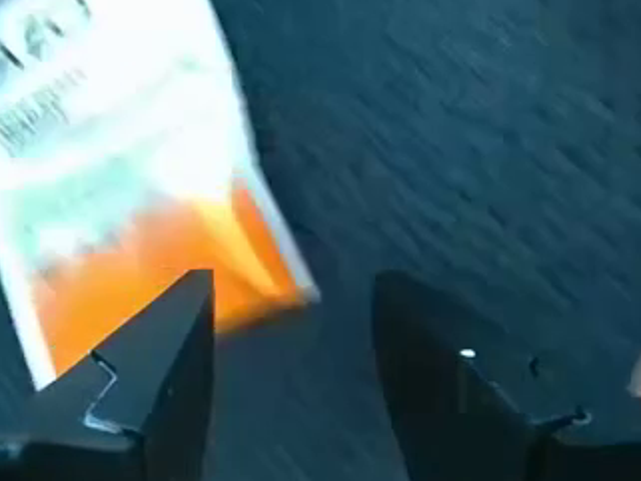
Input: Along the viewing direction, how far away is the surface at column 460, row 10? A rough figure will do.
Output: 12 cm
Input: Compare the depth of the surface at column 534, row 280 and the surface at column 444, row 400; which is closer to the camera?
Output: the surface at column 444, row 400
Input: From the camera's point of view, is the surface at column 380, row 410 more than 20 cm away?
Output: no
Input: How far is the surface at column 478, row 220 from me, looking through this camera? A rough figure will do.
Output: 12 cm
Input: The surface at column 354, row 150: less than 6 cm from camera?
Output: no
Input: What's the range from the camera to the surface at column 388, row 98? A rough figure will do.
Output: 12 cm
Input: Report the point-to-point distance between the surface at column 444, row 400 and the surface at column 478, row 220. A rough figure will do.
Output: 4 cm
